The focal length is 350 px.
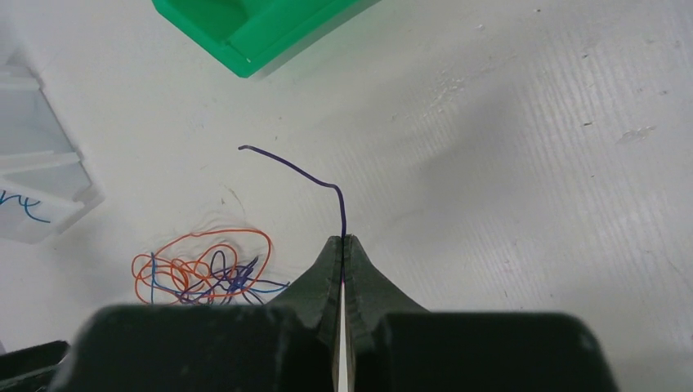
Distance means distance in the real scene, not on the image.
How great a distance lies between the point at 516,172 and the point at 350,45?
0.142m

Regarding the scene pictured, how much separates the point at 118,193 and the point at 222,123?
0.172 meters

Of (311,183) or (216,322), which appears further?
(311,183)

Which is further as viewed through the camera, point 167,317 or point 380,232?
point 380,232

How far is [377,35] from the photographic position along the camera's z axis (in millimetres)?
239

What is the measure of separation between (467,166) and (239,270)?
0.761 feet

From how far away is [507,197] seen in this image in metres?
0.233

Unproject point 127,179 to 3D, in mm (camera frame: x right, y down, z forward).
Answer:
(-234, -21, 373)

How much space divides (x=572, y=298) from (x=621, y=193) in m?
0.075

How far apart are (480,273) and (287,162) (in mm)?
172

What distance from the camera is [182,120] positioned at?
32.4 cm

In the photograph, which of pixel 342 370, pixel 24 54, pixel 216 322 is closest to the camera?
pixel 216 322

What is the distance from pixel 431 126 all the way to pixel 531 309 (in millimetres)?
146

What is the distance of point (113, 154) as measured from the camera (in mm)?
372

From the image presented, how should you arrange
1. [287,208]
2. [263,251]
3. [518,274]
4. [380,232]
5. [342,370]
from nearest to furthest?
[342,370] → [518,274] → [380,232] → [287,208] → [263,251]

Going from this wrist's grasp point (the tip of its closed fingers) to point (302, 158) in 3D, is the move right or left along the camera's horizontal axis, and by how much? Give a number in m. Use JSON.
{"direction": "left", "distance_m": 0.034}

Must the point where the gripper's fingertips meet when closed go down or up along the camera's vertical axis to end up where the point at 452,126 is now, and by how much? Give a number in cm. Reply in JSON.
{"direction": "up", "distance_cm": 6.7}

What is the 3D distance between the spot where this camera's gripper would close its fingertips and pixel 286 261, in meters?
0.181

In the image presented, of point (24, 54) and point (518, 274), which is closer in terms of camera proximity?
point (518, 274)

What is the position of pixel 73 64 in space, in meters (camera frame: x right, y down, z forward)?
(-0.284, -0.139, 0.362)

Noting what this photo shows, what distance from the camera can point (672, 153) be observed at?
19.4 cm

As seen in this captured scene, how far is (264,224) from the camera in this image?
1.041ft

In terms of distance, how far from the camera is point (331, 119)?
267 mm

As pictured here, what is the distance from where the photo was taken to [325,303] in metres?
0.078

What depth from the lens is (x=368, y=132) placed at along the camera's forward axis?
259 mm

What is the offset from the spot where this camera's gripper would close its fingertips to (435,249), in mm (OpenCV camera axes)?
(67, 20, 112)

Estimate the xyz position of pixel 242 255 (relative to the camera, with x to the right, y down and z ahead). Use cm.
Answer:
(-10.0, 5.3, 33.6)
